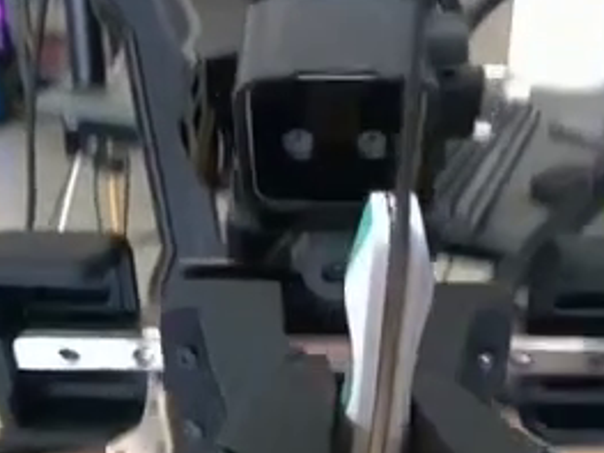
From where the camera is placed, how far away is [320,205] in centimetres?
19.4

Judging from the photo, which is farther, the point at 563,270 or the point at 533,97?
the point at 533,97

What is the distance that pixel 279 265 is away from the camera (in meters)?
0.200

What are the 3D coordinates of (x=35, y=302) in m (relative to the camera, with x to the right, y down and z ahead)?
(-0.070, 0.020, 0.195)

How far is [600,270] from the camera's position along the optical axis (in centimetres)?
19.0

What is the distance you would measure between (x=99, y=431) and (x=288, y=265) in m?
0.072

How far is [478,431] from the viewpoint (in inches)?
3.14

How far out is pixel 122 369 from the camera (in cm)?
20.4

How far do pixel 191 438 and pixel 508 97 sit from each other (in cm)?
103.6

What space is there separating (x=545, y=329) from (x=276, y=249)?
0.075 m

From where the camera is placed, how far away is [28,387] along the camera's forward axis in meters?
0.206

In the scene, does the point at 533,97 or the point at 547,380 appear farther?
the point at 533,97

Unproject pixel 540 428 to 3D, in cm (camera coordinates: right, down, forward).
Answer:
(6.6, 5.6, 20.3)

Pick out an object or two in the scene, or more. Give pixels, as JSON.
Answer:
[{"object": "slim pale utensil handle", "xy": [370, 332]}]

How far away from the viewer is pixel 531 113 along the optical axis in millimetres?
1072

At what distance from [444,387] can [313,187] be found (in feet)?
0.340

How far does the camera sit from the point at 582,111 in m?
1.106
